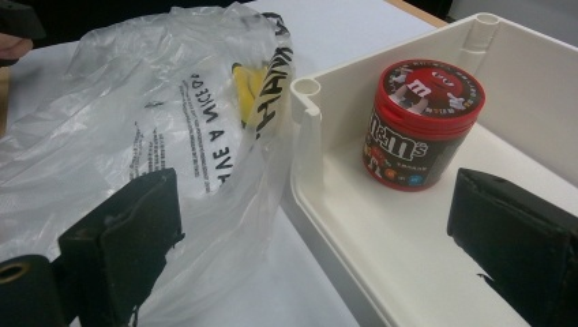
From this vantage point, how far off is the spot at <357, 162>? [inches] approximately 9.6 in
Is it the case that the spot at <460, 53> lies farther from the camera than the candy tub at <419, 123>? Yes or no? yes
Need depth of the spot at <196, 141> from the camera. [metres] approximately 0.264 m
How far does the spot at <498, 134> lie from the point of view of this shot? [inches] approximately 10.2 in
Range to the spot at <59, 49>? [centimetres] approximately 37.1 cm
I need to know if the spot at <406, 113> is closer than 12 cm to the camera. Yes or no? no
